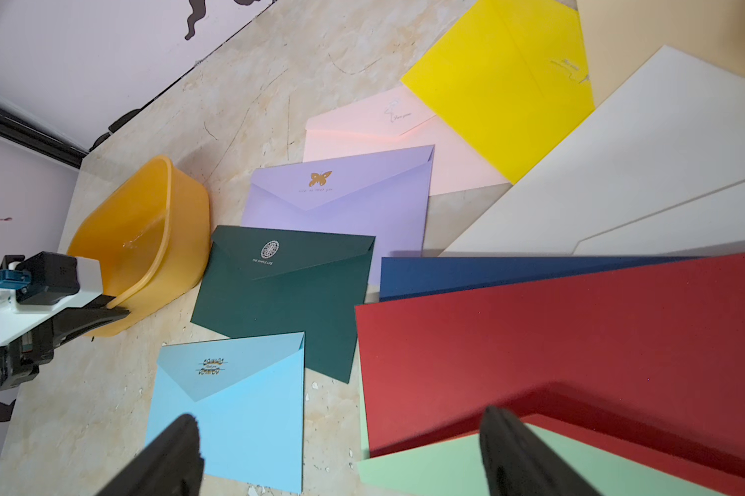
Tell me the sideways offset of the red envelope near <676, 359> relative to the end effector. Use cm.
right 15.6 centimetres
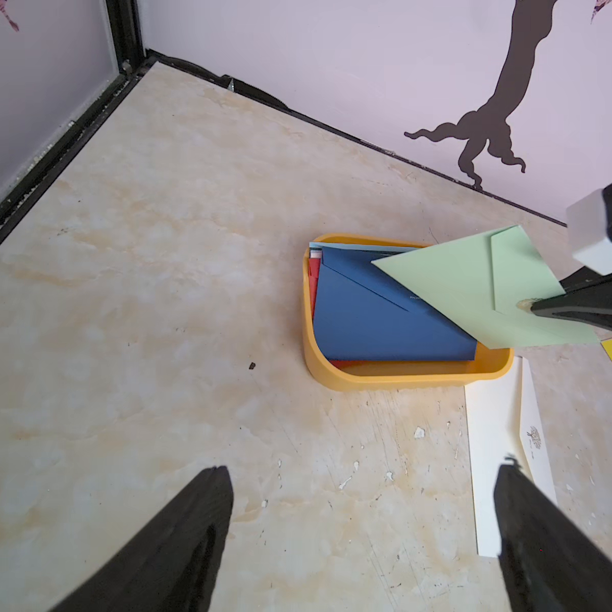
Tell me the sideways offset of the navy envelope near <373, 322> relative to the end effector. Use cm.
right 2.0 centimetres
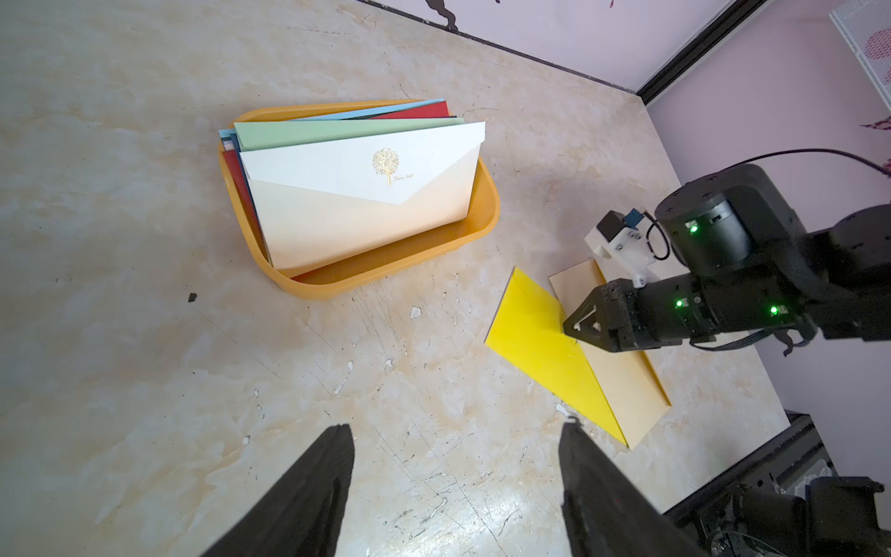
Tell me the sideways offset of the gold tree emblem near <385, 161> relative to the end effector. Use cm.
left 5.5 centimetres
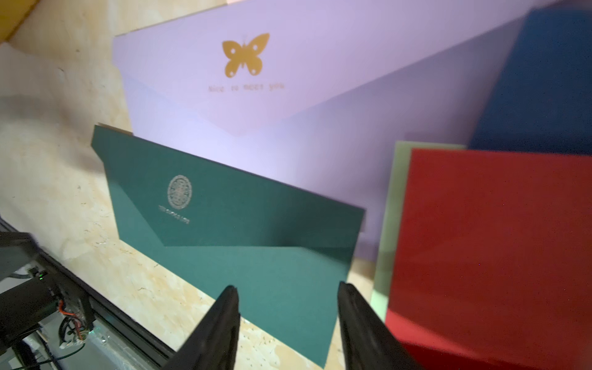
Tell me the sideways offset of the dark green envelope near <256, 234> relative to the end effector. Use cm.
left 2.2 centimetres
